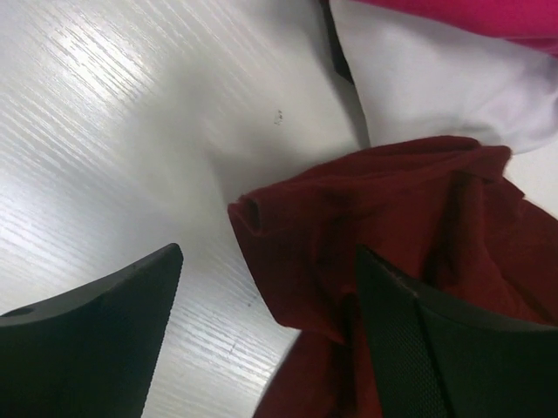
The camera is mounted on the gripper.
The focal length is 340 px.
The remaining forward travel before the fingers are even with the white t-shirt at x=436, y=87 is 0.05 metres.
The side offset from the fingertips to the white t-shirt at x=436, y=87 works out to 0.07 metres right.
